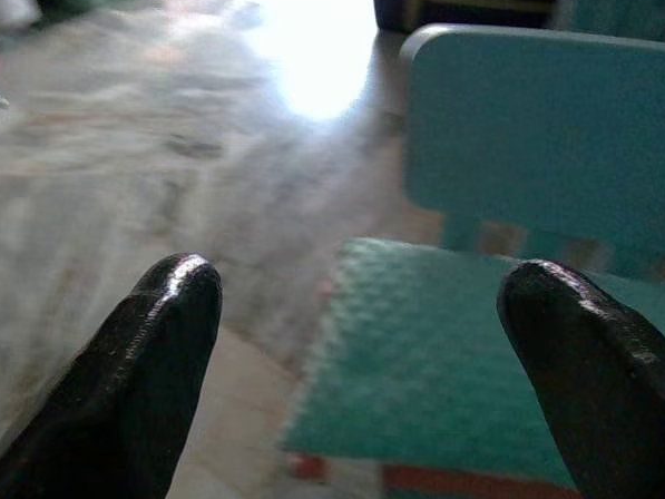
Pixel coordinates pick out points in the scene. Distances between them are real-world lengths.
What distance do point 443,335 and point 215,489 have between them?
0.592 m

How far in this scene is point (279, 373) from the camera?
915mm

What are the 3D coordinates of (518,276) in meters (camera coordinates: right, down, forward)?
(0.040, 0.006, 0.098)

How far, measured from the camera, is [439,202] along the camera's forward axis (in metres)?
0.520

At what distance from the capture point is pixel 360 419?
1.302 feet

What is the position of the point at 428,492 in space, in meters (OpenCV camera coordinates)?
(0.091, 0.231, 0.431)

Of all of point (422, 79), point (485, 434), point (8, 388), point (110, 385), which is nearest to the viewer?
point (110, 385)

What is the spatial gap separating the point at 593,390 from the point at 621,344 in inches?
0.44

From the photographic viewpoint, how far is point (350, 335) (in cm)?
44.0

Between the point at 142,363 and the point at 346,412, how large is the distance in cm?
36.0

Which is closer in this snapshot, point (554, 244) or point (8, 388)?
point (554, 244)

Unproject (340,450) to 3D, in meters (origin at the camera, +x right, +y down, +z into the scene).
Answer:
(0.007, 0.174, 0.393)

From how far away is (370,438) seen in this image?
0.390 metres

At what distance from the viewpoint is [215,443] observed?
83.9 centimetres

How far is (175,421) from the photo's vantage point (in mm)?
79

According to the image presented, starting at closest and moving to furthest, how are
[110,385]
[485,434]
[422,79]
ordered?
[110,385] → [485,434] → [422,79]

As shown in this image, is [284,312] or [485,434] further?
[284,312]

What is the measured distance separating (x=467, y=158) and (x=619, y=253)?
0.688ft

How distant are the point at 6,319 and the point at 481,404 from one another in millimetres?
1036

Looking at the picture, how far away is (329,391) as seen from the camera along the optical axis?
0.414 m

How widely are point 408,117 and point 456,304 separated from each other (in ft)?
0.645

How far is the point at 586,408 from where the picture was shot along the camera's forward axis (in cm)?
7.7

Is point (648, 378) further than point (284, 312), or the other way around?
point (284, 312)
